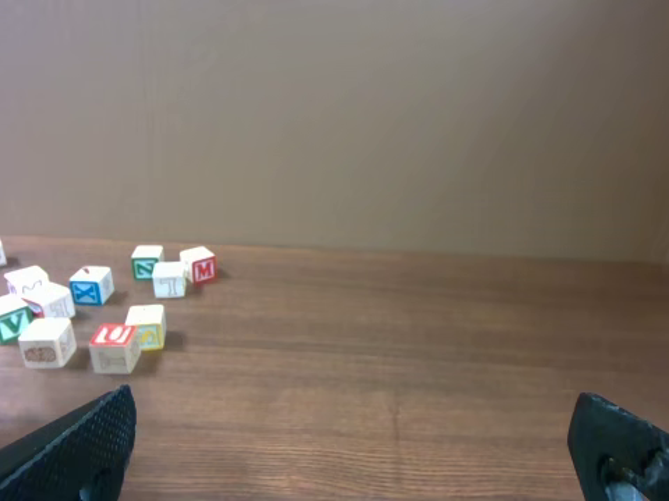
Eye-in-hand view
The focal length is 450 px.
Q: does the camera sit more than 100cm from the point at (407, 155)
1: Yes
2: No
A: 2
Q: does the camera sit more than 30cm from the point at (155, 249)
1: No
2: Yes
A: 2
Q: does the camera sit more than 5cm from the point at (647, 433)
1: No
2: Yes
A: 2
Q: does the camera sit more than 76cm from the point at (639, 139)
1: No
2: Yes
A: 1
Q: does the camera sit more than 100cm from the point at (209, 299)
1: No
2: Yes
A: 1
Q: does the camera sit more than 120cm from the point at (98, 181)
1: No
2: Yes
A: 1
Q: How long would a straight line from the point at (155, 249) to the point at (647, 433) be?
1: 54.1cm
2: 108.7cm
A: 1
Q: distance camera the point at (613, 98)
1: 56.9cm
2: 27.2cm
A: 1
